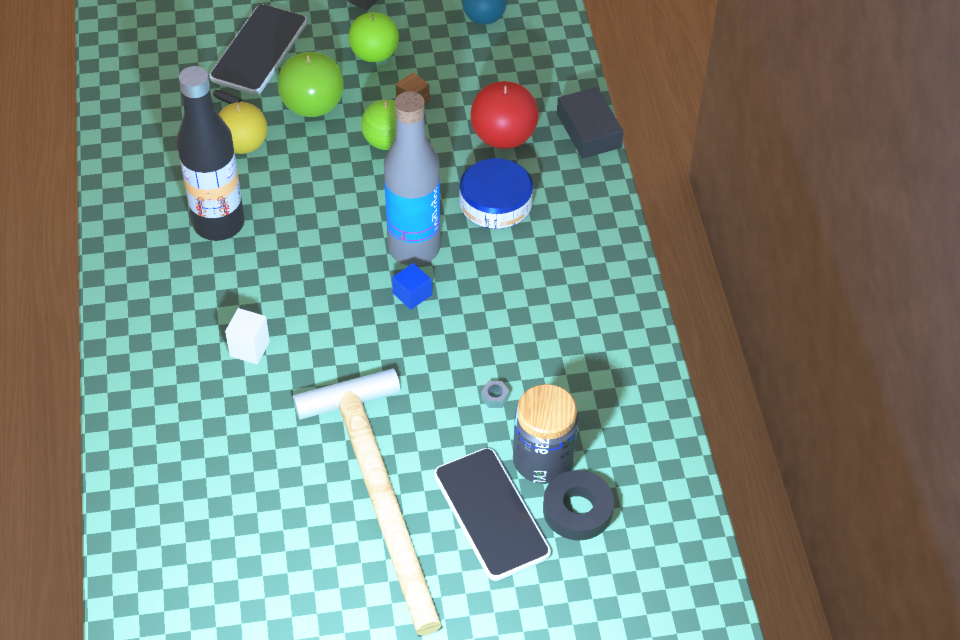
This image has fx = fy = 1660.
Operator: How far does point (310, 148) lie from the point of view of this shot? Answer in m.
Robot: Approximately 1.98m
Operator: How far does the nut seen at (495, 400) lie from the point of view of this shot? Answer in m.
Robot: Approximately 1.74m
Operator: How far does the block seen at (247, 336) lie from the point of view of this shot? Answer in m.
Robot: Approximately 1.75m
